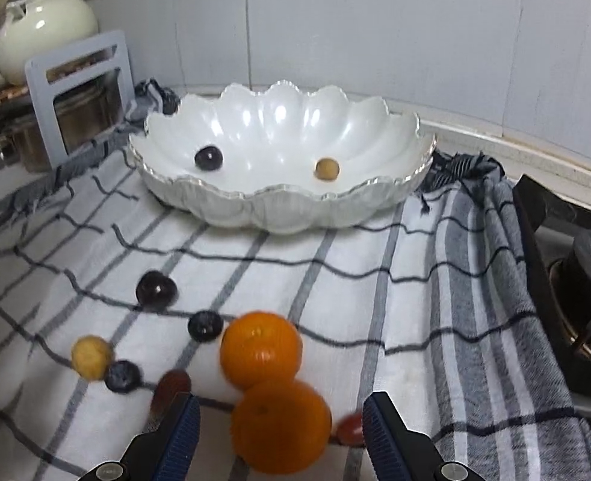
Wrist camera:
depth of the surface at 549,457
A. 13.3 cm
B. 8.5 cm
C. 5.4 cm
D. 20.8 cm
A
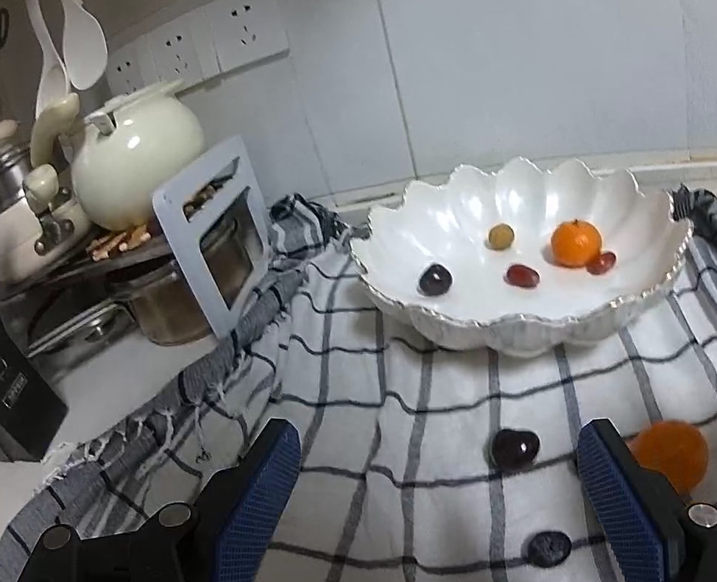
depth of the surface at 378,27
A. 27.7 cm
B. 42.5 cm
B
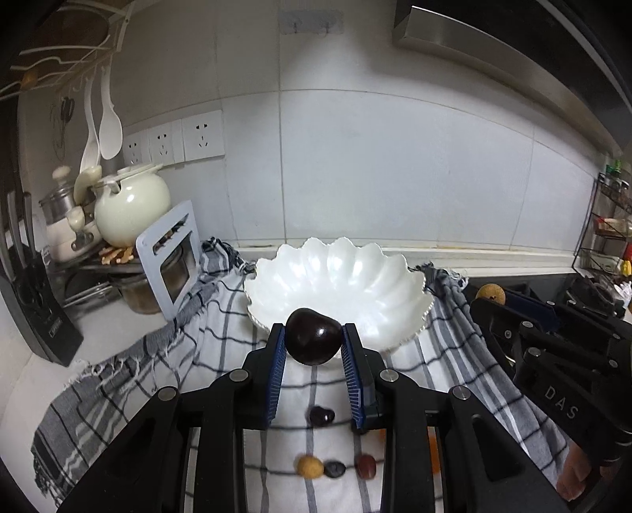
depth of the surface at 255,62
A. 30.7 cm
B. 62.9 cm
A
